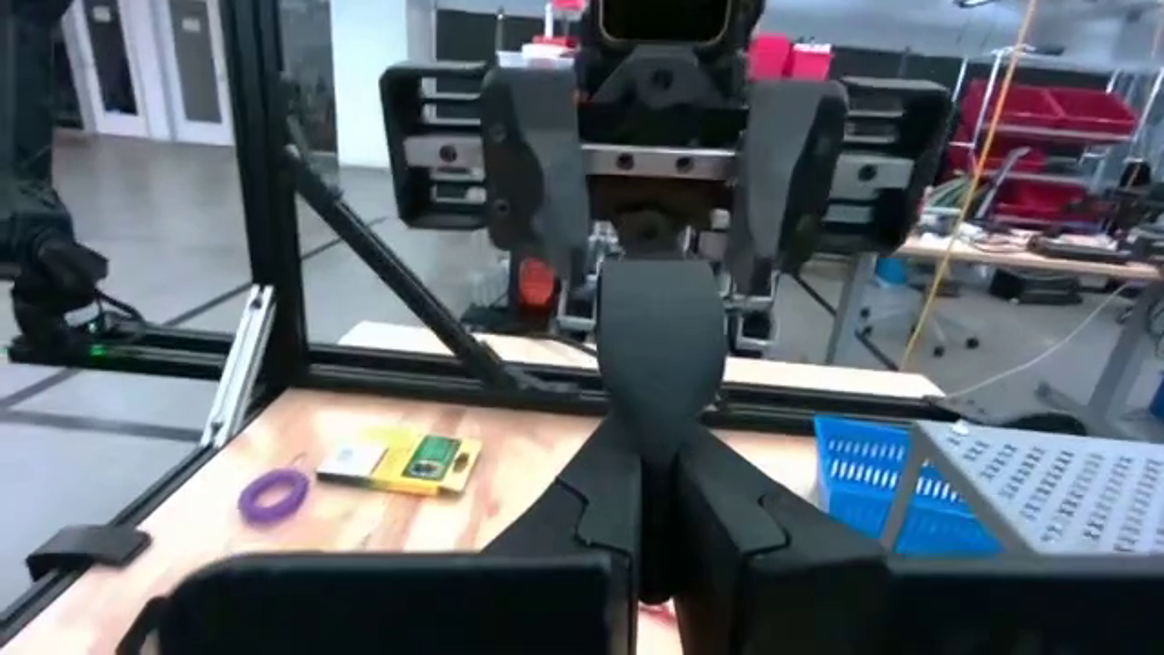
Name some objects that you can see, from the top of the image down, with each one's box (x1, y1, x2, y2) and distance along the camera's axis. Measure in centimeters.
- red bin: [962, 80, 1064, 129]; 362.2 cm
- red bin: [1048, 87, 1137, 136]; 355.7 cm
- wooden desk: [826, 237, 1164, 437]; 234.4 cm
- wooden desk: [340, 322, 942, 398]; 71.2 cm
- wooden desk: [2, 391, 817, 655]; 41.0 cm
- blue plastic basket: [815, 417, 1002, 555]; 51.3 cm
- gray perforated metal box: [882, 422, 1164, 555]; 29.3 cm
- yellow package: [316, 428, 482, 495]; 48.3 cm
- purple ring: [238, 468, 309, 524]; 45.3 cm

